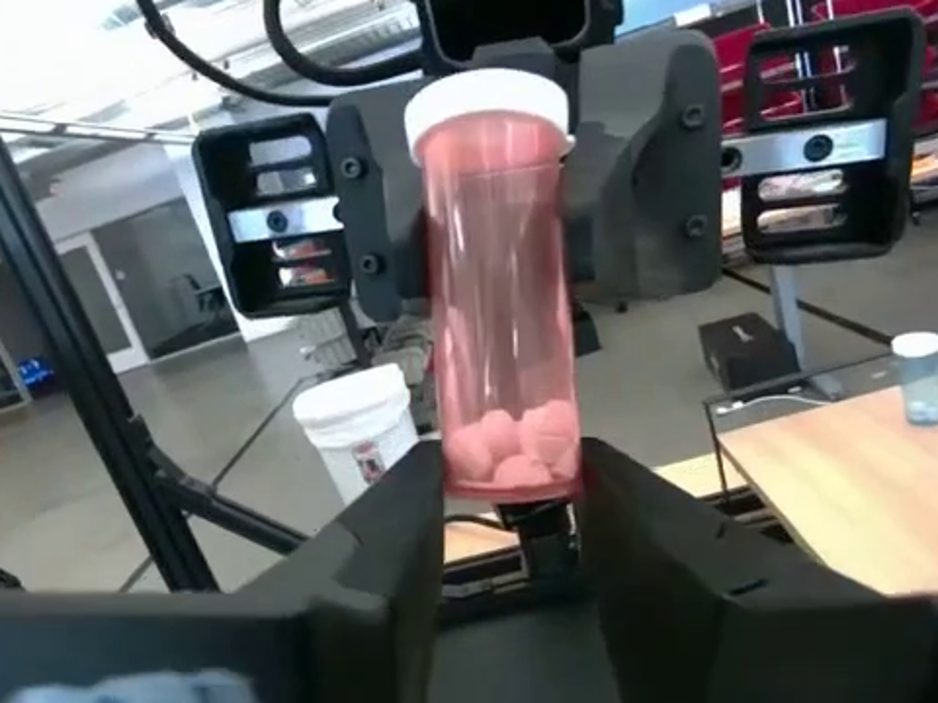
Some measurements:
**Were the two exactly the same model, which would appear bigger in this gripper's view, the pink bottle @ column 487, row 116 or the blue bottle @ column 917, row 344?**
The pink bottle

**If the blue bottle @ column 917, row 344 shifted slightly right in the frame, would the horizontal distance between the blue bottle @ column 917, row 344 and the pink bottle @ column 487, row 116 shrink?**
No

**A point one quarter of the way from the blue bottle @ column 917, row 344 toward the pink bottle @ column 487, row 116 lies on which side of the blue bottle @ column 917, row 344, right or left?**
Left

